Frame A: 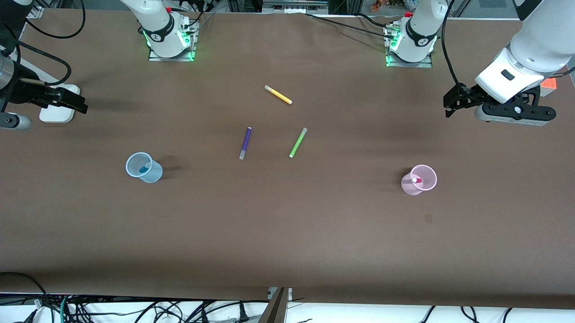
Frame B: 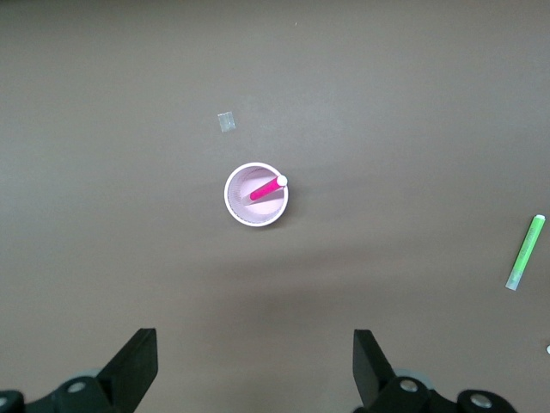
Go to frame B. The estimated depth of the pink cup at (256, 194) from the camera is 0.508m.
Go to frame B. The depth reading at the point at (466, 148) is 0.542m.
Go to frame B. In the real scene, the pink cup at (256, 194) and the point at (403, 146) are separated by 0.255m, point to point.
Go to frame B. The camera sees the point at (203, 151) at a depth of 0.562m.
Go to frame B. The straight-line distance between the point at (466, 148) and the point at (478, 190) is 0.073m.
